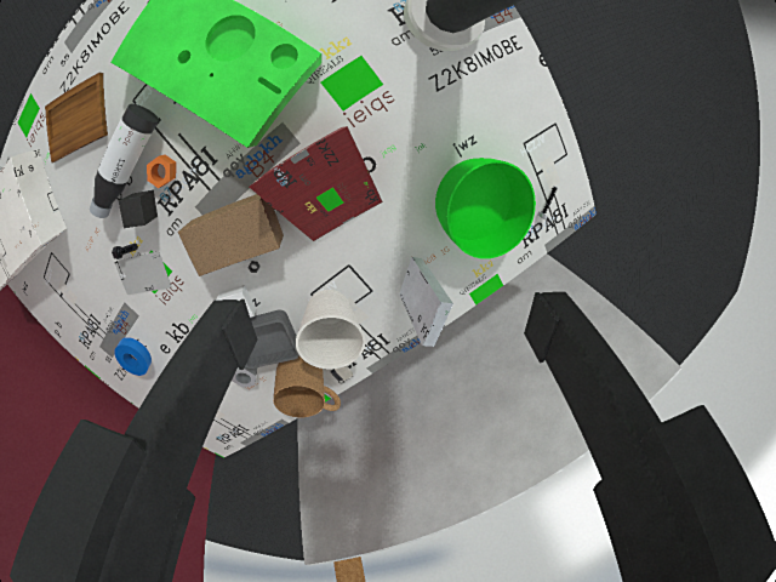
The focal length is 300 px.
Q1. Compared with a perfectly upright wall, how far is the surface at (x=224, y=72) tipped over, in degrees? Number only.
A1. 90

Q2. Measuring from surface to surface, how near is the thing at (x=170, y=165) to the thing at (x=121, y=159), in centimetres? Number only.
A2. 1.5

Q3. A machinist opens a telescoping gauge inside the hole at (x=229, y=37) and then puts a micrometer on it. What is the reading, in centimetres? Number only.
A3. 5.0

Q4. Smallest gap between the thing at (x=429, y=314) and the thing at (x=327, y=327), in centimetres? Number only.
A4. 5.7

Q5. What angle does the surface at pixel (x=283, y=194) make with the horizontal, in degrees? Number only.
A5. 42

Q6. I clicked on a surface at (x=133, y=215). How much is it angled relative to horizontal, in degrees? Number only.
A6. 0

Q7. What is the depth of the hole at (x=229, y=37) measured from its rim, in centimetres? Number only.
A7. 1.1

